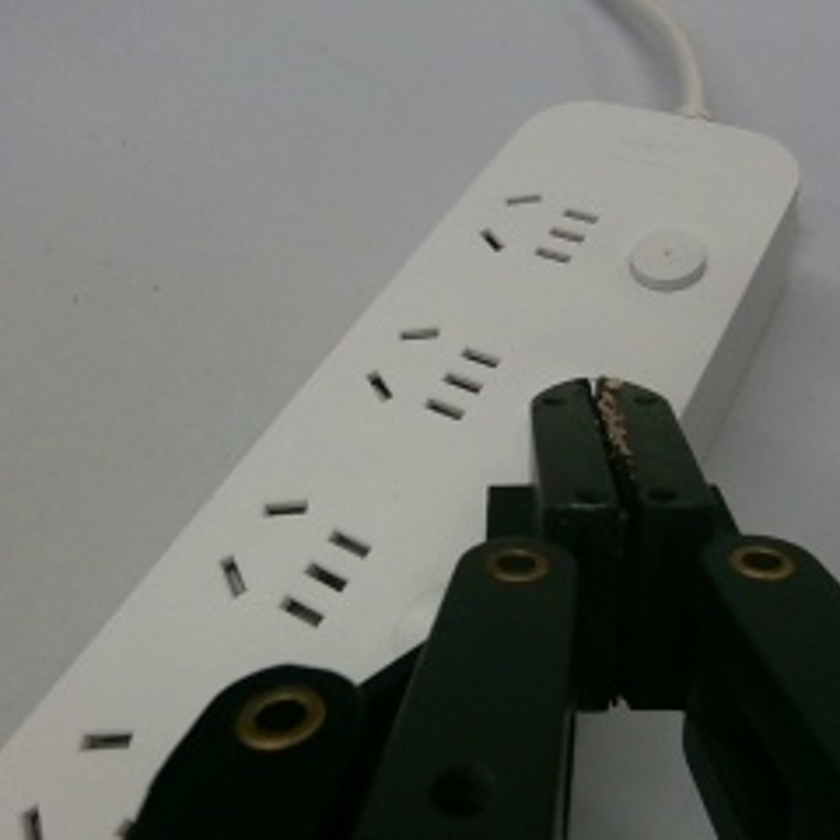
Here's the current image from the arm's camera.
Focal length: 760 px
Q: For grasp planning: is the width of the round button at pixel (670, 257) less than 3cm?
A: yes
Q: For the round button at pixel (670, 257) to reach the location of the power strip at pixel (596, 267), what distances along the camera's left/right, up/down and forward/back are needed? I need it in centimeters. Use signs: + is right and up and forward.
A: [-1.4, -0.1, 0.4]
